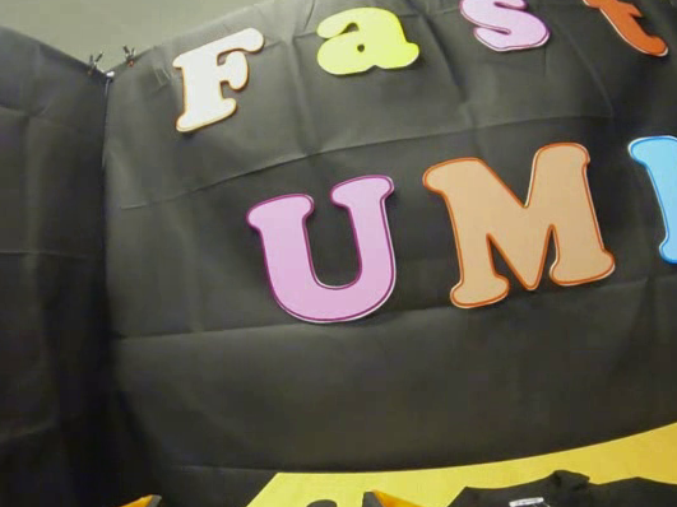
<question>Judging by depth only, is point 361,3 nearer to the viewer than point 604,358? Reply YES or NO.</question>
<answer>NO</answer>
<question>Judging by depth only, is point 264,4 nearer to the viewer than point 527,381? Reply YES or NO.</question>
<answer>NO</answer>
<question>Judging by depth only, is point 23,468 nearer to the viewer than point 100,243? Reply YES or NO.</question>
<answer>YES</answer>
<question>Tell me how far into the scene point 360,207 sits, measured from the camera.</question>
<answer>79.3 centimetres</answer>
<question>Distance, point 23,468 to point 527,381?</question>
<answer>94.0 centimetres</answer>
